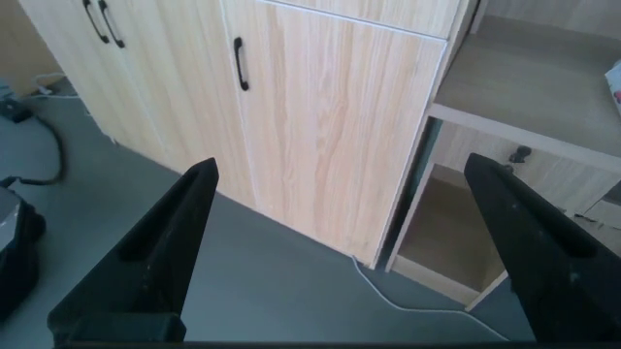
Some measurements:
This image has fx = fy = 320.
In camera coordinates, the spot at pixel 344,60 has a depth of 58.7 cm.
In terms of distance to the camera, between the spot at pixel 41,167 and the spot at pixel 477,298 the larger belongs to the spot at pixel 41,167.
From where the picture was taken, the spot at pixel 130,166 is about 129.5 cm away.
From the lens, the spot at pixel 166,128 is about 104.2 cm away.
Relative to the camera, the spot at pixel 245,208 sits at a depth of 120.3 cm.
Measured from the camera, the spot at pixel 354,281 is 105.3 cm away.
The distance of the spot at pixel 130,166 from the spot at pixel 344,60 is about 107.8 cm.
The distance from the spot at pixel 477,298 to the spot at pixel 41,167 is 166.4 cm.
